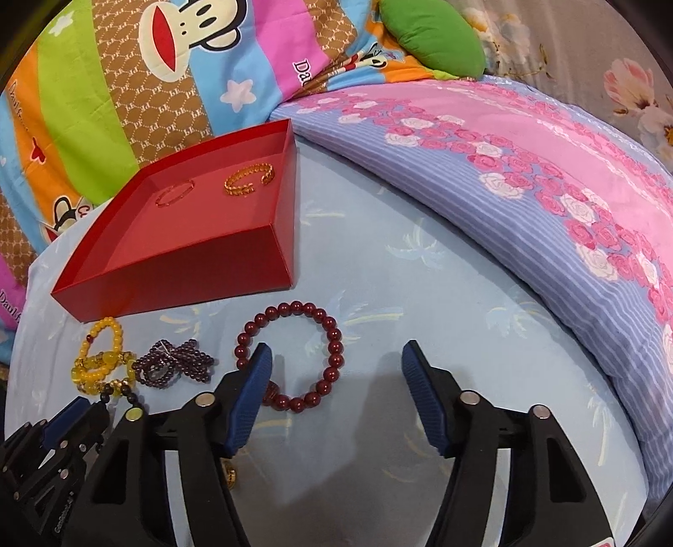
I'm wondering how far the surface at x=264, y=204 is from the surface at x=361, y=91.
~33.5 cm

how far away is the surface at x=370, y=413 from the surface at x=521, y=123
~42.1 cm

please estimate depth for the surface at x=127, y=188
~25.0 cm

Would you say the surface at x=264, y=204 is behind the surface at x=370, y=413, depth-wise, from the camera's view? (Y/N)
Y

Depth of the surface at x=361, y=91 from the viewer?
~38.1 cm

